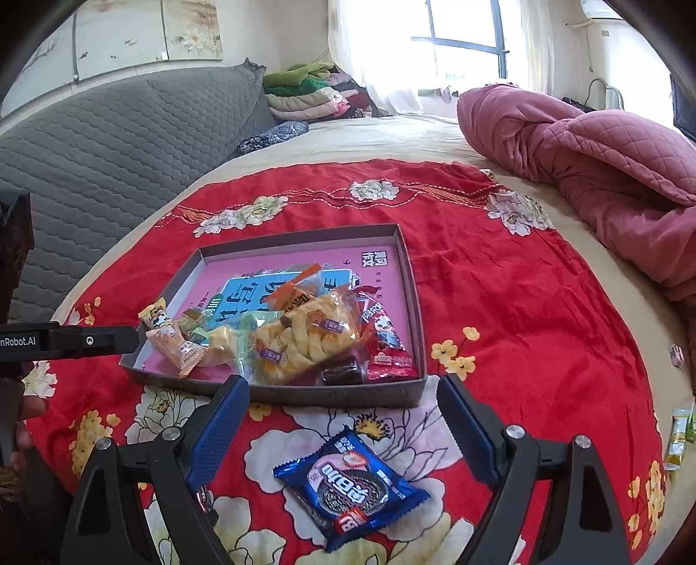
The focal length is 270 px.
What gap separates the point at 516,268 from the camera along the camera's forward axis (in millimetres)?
281

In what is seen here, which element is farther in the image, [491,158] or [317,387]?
[491,158]

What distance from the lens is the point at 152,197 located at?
27.30 inches

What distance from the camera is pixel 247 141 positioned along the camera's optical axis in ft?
3.574

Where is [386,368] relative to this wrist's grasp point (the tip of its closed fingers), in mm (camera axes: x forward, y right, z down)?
(57, 29, 10)

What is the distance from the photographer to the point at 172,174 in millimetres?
768

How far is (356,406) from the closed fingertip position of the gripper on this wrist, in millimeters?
75

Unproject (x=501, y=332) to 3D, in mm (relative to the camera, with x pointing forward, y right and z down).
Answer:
(232, 155, 28)

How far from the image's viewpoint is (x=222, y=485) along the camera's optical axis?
15.2 cm

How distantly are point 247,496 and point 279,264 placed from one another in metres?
0.281

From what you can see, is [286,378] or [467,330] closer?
[286,378]

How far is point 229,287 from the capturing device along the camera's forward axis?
12.88 inches

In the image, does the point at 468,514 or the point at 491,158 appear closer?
the point at 468,514

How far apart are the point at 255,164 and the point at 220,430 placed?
3.112 ft

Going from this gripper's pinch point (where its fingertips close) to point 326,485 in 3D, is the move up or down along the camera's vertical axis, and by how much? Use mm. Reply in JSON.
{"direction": "down", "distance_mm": 75}

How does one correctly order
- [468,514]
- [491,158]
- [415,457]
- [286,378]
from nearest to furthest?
[468,514], [415,457], [286,378], [491,158]

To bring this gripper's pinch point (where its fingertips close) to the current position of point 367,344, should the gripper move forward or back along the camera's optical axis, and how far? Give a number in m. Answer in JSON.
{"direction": "forward", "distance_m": 0.070}

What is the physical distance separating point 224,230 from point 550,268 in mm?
541

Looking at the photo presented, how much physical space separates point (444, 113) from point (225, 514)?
3.052m

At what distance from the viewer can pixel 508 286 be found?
0.260m

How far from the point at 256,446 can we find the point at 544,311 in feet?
1.002

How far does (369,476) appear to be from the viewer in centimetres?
14.0

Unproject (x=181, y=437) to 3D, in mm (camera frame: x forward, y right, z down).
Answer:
(66, -53, 43)

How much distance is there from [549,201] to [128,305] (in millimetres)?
848

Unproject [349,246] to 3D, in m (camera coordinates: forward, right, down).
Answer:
(0.353, 0.005, -0.077)

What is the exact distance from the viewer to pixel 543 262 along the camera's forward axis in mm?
289

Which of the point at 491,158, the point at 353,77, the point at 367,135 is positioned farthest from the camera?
the point at 353,77
